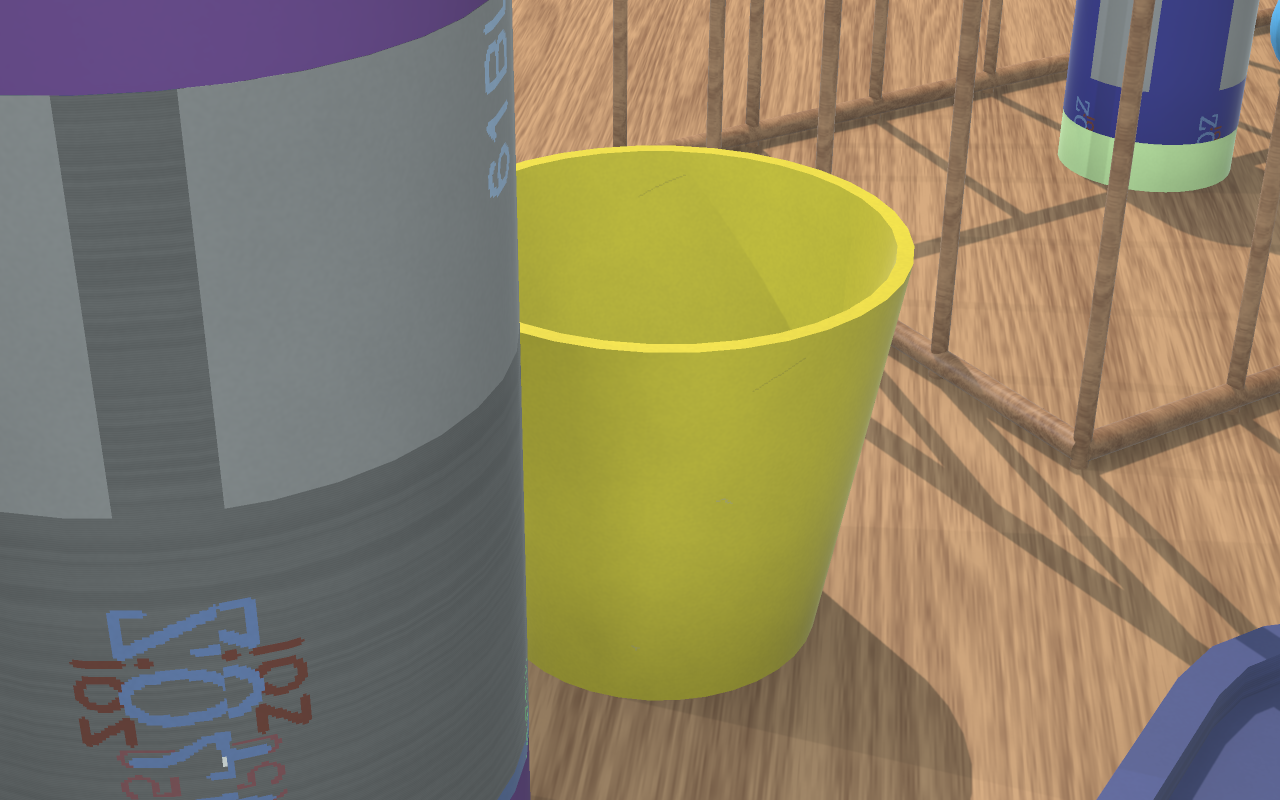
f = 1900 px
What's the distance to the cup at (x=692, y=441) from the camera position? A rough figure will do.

314 millimetres

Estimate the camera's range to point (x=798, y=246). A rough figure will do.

373 millimetres

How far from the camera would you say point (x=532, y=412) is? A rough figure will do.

318 millimetres

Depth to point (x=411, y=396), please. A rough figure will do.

219 millimetres

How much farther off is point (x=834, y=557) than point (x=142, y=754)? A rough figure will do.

170 millimetres

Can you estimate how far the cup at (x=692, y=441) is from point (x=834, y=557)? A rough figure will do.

91 millimetres

